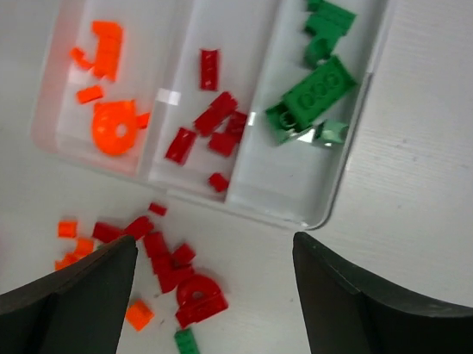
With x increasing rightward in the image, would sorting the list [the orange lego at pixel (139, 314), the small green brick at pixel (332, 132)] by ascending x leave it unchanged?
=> yes
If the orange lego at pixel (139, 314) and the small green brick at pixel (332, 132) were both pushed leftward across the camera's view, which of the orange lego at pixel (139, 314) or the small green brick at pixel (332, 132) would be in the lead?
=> the orange lego
